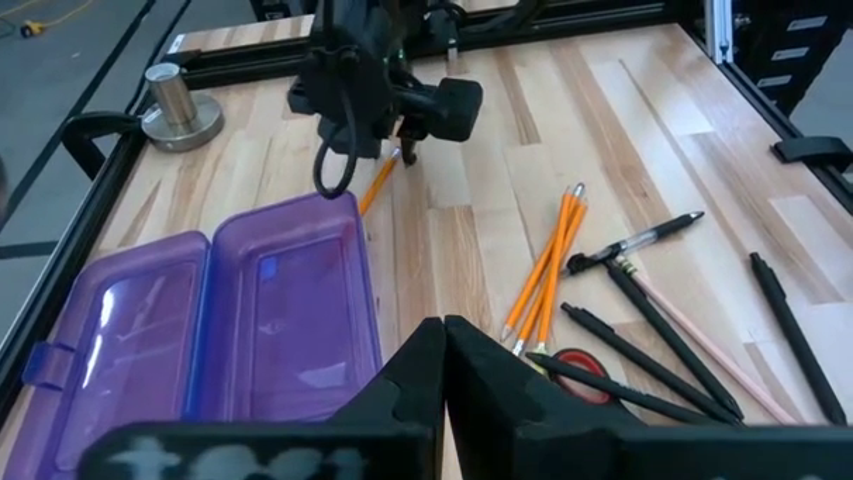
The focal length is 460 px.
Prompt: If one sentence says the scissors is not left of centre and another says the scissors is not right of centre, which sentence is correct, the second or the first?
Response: the first

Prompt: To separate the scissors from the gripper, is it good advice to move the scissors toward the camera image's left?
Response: no

